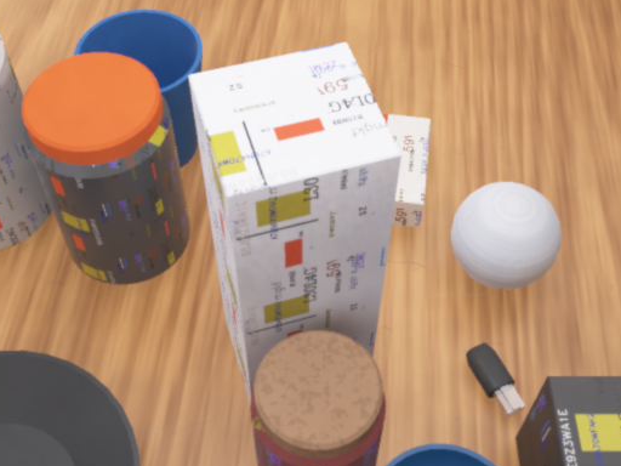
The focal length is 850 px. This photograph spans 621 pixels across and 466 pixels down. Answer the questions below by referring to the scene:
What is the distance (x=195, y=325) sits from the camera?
1.728 ft

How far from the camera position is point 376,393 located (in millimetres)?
391

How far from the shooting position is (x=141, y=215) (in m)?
0.49

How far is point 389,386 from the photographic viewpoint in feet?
1.65

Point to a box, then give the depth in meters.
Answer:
(296, 197), 0.335 meters

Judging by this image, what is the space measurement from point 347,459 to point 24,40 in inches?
17.79

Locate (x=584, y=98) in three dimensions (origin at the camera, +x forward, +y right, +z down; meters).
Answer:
(0.641, 0.207, -0.102)

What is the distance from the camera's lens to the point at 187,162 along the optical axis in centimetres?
60.0

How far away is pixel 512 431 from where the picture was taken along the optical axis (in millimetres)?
488

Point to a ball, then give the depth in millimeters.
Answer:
(506, 236), 494 millimeters

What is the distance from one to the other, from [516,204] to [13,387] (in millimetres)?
308

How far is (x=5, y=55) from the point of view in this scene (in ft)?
1.57

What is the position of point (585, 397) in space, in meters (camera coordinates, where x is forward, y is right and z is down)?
(0.413, 0.133, 0.080)

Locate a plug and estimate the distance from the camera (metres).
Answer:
[495, 379], 0.492 metres

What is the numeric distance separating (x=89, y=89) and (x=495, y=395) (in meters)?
0.29

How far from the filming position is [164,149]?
1.544ft
